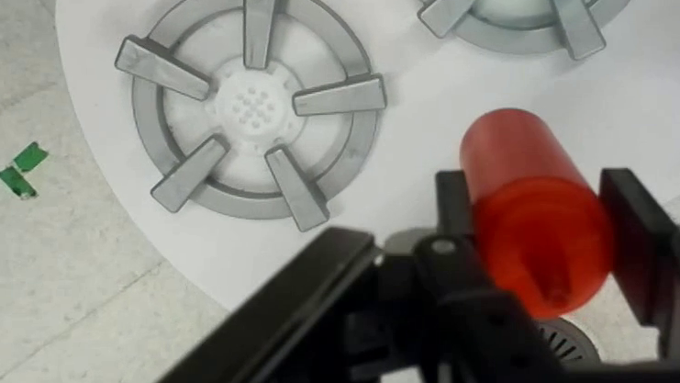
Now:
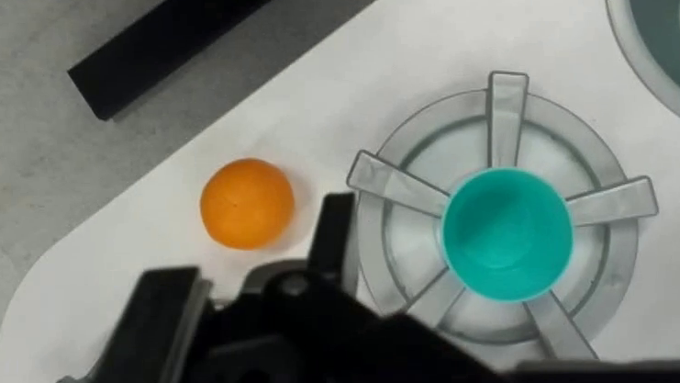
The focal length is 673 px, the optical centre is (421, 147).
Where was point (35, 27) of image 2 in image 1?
out of view
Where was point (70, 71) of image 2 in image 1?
out of view
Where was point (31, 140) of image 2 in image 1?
out of view
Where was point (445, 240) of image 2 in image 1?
out of view
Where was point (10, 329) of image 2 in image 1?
out of view
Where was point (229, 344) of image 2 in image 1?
on the gripper
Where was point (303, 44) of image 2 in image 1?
out of view
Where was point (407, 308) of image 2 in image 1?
out of view
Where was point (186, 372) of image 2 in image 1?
on the gripper
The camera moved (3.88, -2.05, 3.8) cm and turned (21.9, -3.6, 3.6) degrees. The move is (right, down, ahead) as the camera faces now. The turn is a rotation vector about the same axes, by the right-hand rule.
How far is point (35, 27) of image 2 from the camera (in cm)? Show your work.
Same point in image 1: out of view, so can't triangulate
Estimated depth ≈ 83.4 cm
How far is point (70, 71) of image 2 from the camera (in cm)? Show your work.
Same point in image 1: out of view, so can't triangulate
Estimated depth ≈ 80.8 cm
